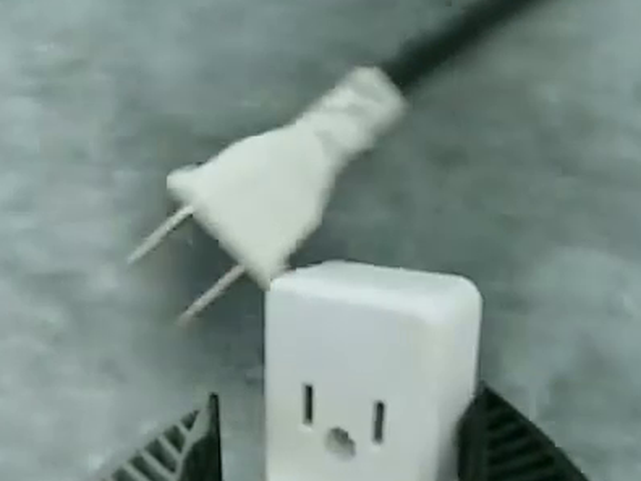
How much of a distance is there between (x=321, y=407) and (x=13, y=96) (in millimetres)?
71

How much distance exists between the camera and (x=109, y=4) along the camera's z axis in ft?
0.397

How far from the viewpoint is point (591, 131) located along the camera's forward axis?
0.131m

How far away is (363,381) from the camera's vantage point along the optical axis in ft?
0.349

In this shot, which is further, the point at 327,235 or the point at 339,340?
the point at 327,235

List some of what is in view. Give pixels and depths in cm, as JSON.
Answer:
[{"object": "white outlet socket", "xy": [371, 423], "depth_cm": 10.7}]

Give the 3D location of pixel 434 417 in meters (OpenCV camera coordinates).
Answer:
(0.016, 0.025, 0.105)

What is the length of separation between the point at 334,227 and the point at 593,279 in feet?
0.157

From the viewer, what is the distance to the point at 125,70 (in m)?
0.122

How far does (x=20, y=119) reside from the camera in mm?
121

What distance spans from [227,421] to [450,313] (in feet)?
0.161

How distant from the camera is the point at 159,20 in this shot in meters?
0.122

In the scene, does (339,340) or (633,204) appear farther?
(633,204)

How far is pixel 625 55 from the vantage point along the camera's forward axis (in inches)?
5.12

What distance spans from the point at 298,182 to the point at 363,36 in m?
0.028

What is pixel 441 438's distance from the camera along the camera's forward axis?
108mm

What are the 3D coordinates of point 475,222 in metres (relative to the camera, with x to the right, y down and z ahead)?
(0.027, -0.003, 0.130)
